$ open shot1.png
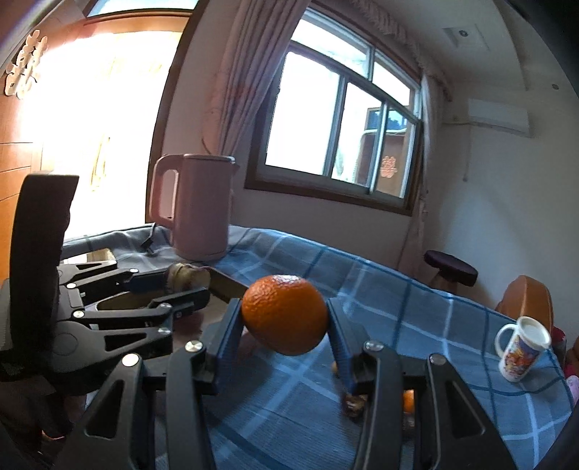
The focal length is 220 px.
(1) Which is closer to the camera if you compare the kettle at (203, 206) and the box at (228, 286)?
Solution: the box
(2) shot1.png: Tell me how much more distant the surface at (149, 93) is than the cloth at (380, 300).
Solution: 17.3in
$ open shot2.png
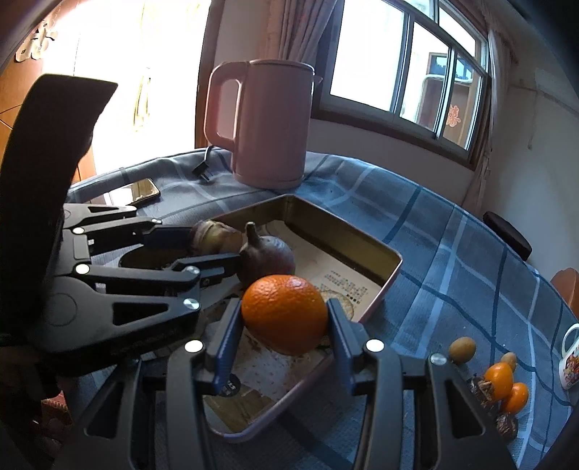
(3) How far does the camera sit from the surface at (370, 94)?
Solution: 41.3in
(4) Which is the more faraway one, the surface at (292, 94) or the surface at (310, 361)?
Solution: the surface at (292, 94)
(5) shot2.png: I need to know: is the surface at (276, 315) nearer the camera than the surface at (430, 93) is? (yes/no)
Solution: yes
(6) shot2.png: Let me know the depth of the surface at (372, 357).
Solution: 2.6in
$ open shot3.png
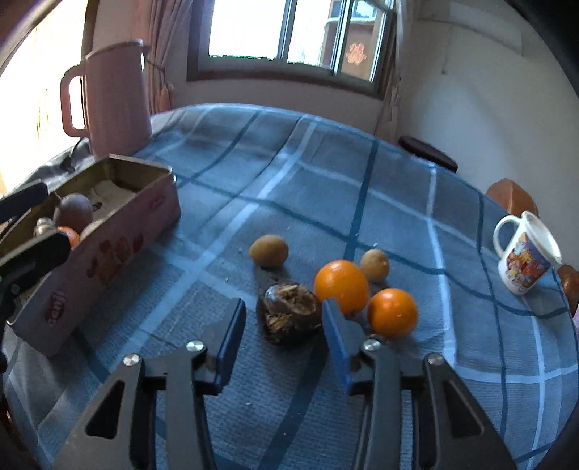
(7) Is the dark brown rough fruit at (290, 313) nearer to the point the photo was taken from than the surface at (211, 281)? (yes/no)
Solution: yes
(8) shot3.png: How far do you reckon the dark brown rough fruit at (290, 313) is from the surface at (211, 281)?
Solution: 2.6in
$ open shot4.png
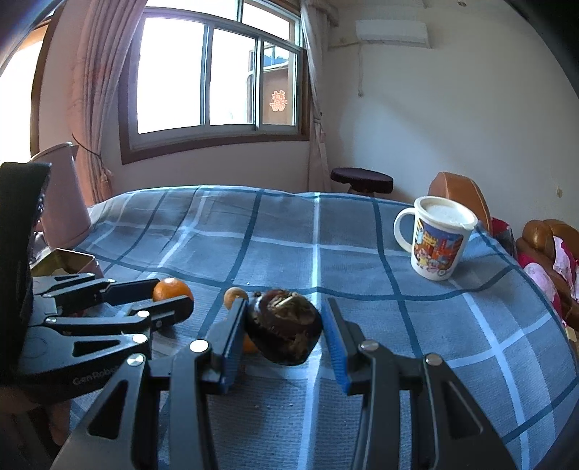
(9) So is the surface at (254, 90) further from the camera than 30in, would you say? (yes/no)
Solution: yes
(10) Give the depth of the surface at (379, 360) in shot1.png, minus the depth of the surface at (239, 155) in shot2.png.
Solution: -11.7in
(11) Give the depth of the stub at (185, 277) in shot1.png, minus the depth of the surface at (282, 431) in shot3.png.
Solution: 3.0in
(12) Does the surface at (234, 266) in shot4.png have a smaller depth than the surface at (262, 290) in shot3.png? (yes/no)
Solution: no
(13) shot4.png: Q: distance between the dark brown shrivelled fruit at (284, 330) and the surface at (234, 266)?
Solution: 7.8in
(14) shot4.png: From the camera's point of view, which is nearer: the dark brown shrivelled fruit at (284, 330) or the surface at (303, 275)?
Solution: the dark brown shrivelled fruit at (284, 330)
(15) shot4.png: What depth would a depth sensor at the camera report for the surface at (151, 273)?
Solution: 10.0in
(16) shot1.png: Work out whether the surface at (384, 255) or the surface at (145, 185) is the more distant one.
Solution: the surface at (384, 255)
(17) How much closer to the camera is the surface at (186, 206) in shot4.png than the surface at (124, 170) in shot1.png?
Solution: 22.3in
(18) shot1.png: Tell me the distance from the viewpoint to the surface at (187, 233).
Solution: 17.6in
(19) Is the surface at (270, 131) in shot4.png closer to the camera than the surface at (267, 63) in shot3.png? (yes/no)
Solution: no
